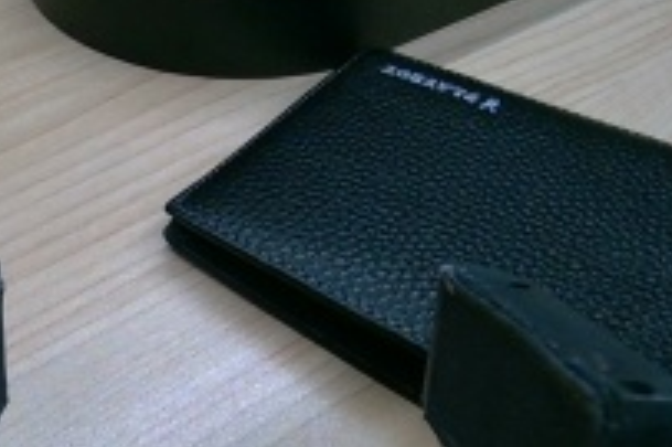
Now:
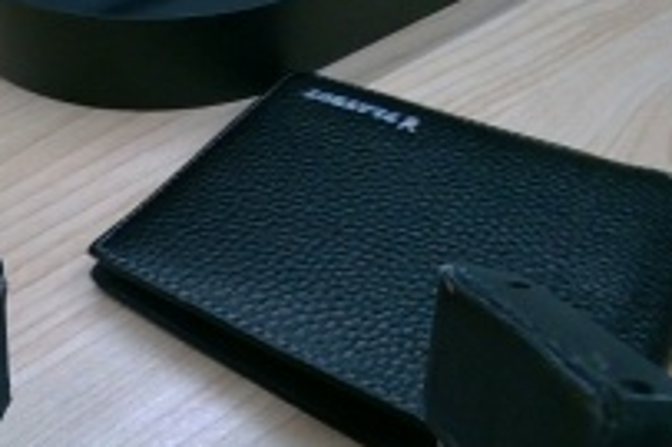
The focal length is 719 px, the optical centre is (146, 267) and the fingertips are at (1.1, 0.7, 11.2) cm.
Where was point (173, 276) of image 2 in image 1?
[253, 237]
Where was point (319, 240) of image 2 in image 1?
[401, 211]
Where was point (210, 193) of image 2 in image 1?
[288, 160]
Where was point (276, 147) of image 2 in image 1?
[354, 119]
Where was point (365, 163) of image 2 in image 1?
[446, 140]
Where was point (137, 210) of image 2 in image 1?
[212, 173]
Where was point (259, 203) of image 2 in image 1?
[339, 172]
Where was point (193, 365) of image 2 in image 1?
[267, 329]
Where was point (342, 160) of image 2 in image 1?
[423, 136]
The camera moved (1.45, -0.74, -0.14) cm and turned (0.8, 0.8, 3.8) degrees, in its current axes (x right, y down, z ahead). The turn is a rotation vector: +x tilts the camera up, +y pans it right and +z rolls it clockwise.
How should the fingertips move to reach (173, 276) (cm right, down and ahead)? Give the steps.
Same point in image 1: (253, 237)
Lens distortion: small
Without the rotation = (253, 237) rotated by (-0.8, -0.8, -3.8) degrees = (241, 240)
Parallax in x = 241 - 173 = 68 px
Pixels from centre = 241 - 146 = 95 px
Depth = (focal length * move right - pixels from centre * move ahead) / parallax = (719 * 1.45 - 95 * (-0.14)) / 68 = (1042.55 - (-13.3)) / 68 = 1055.85 / 68 = 15.5 cm
Right of the camera = (x - centre x) * depth / focal length = (173 - 146) * 15.5 / 719 = 0.6 cm
Down from the camera = (y - centre y) * depth / focal length = (276 - 267) * 15.5 / 719 = 0.2 cm
Offset = (right, down, depth) - fingertips = (0.6, 0.2, 15.5) - (1.1, 0.7, 11.2) = (-0.5, -0.5, 4.3) cm
Between the fingers? no
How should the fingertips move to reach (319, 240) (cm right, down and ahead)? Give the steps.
Same point in image 1: (401, 211)
Lens distortion: small
Without the rotation = (401, 211) rotated by (-0.8, -0.8, -3.8) degrees = (386, 205)
Parallax in x = 386 - 319 = 67 px
Pixels from centre = 386 - 146 = 240 px
Depth = (focal length * move right - pixels from centre * move ahead) / parallax = (719 * 1.45 - 240 * (-0.14)) / 67 = (1042.55 - (-33.6)) / 67 = 1076.15 / 67 = 16.1 cm
Right of the camera = (x - centre x) * depth / focal length = (319 - 146) * 16.1 / 719 = 3.9 cm
Down from the camera = (y - centre y) * depth / focal length = (240 - 267) * 16.1 / 719 = -0.6 cm
Offset = (right, down, depth) - fingertips = (3.9, -0.6, 16.1) - (1.1, 0.7, 11.2) = (2.8, -1.3, 4.9) cm
Between the fingers? no
